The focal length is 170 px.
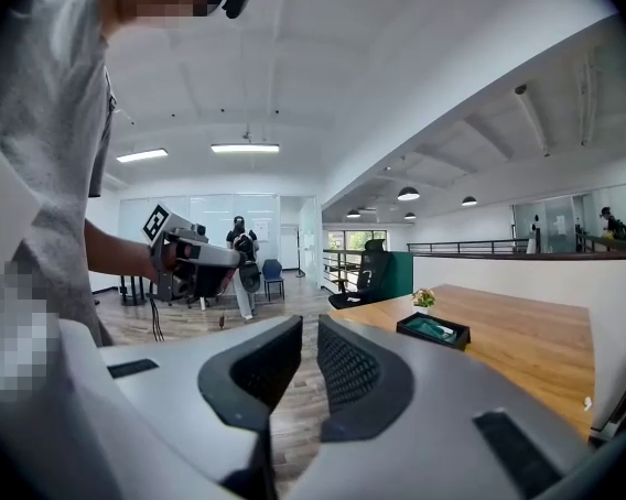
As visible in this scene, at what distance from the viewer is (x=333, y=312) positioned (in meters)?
0.870

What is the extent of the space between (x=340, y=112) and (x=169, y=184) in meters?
4.372

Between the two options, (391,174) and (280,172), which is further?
(391,174)

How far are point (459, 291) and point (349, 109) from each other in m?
3.196

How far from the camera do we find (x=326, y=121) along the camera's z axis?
2.936 metres

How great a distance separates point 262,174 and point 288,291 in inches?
117.18

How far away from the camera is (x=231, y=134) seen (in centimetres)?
297.8

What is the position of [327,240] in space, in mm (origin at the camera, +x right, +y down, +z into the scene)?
(564, -352, 6242)

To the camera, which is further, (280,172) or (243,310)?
(280,172)

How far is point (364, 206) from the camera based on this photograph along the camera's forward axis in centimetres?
623.8

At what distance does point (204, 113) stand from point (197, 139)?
79.1 centimetres

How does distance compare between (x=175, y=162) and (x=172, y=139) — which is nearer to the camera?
(x=172, y=139)

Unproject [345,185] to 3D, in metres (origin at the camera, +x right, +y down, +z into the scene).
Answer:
(0.601, -1.185, 2.878)

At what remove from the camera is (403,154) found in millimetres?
1646

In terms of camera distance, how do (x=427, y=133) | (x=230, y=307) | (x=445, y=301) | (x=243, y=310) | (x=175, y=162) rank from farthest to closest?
(x=175, y=162)
(x=230, y=307)
(x=243, y=310)
(x=427, y=133)
(x=445, y=301)

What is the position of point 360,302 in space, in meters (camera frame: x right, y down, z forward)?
(0.543, 0.603, 1.828)

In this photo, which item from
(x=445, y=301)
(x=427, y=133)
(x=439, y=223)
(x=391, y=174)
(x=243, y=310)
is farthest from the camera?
(x=439, y=223)

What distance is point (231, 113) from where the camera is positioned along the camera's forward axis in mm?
2452

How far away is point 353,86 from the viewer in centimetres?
203.1

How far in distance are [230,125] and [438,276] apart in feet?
13.906

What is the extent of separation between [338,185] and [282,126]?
1.808 metres

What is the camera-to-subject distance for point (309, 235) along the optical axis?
4.736m

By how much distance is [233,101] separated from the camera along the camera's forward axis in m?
2.181
